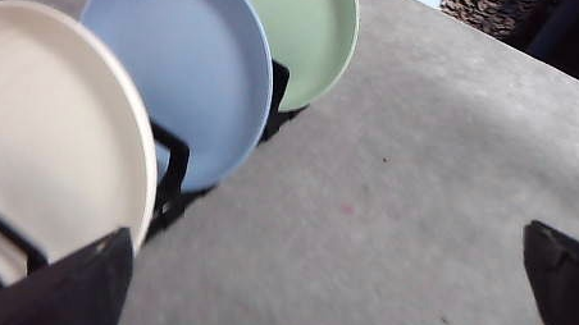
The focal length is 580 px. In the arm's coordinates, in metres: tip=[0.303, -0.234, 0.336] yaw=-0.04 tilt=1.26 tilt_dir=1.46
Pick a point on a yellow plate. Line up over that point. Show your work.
Yellow plate: at (32, 127)
Spot straight below the gripper: below the image
Gap right in the image: about -0.176 m
Gap up in the image: about 0.251 m
Image right, in the arm's axes = (cos(yaw), sin(yaw)) = (cos(-0.04), sin(-0.04)) = (0.999, -0.040)
Image up, in the arm's axes = (-sin(yaw), cos(yaw)) = (0.040, 0.999)
Move = gap right * image right + gap up * image up = -0.176 * (0.999, -0.040) + 0.251 * (0.040, 0.999) = (-0.166, 0.258) m
Goal = tip + move = (0.303, -0.234) + (-0.166, 0.258) = (0.137, 0.024) m
Length of the move = sqrt((-0.166)^2 + 0.258^2) = 0.307 m
Already lined up (within 0.02 m)? 0.307 >= 0.02, so no
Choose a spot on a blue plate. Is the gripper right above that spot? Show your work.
Blue plate: at (181, 63)
Spot straight below the gripper: below the image
Gap right in the image: about -0.090 m
Gap up in the image: about 0.351 m
Image right, in the arm's axes = (cos(yaw), sin(yaw)) = (cos(-0.04), sin(-0.04)) = (0.999, -0.040)
Image up, in the arm's axes = (-sin(yaw), cos(yaw)) = (0.040, 0.999)
Move = gap right * image right + gap up * image up = -0.090 * (0.999, -0.040) + 0.351 * (0.040, 0.999) = (-0.076, 0.354) m
Goal = tip + move = (0.303, -0.234) + (-0.076, 0.354) = (0.227, 0.120) m
Length of the move = sqrt((-0.076)^2 + 0.354^2) = 0.362 m
Lined up (within 0.02 m)? 0.362 >= 0.02, so no
